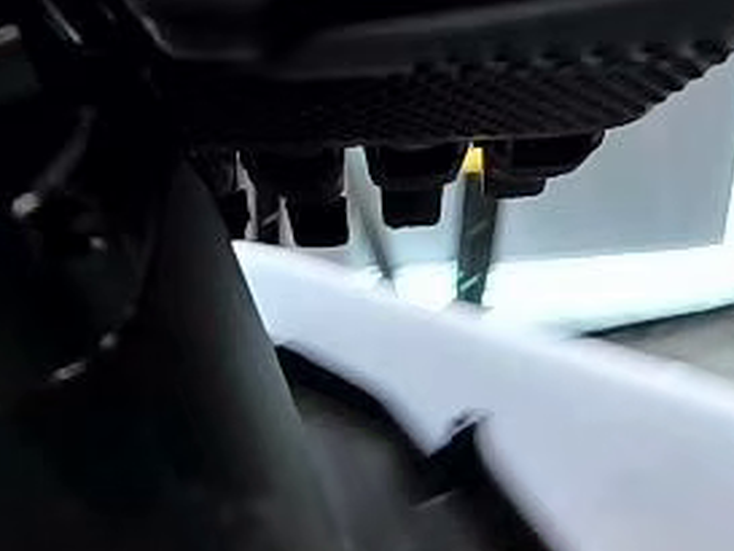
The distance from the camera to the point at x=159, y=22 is 0.056m.
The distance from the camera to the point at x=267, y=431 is 0.064m.
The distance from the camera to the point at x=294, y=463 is 0.067m.
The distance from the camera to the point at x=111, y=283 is 0.054m.
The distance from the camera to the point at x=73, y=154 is 0.053m.
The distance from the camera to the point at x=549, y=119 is 0.071m.
